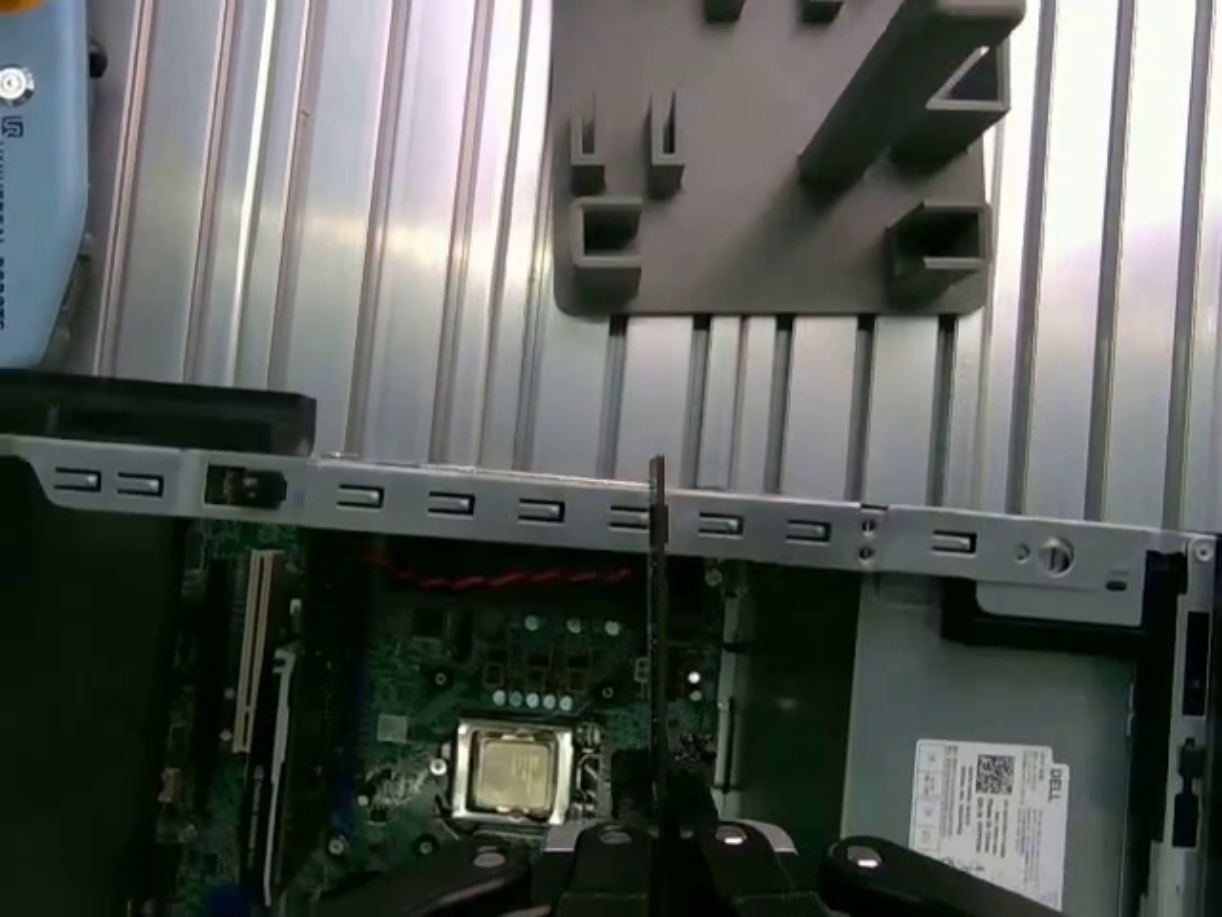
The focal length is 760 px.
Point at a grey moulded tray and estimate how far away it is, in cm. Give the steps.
Location: (749, 151)
Edges: (552, 157), (982, 157)
Size in pixels = 982 − 552 = 430 px
Physical size ≈ 20.6 cm
Distance = focal length × physical size ÷ size in pixels = 760 × 20.6 ÷ 430 = 36.4 cm
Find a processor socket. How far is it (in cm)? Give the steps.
Location: (510, 765)
Edges: (455, 769), (571, 777)
Size in pixels = √((571 − 455)² + (777 − 769)²) = 116 px
Physical size ≈ 5.1 cm
Distance = focal length × physical size ÷ size in pixels = 760 × 5.1 ÷ 116 = 33.4 cm
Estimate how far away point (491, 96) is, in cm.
36.2
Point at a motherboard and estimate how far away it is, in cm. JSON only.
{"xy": [388, 702], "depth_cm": 33.8}
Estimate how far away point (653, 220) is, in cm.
35.6
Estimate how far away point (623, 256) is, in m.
0.318
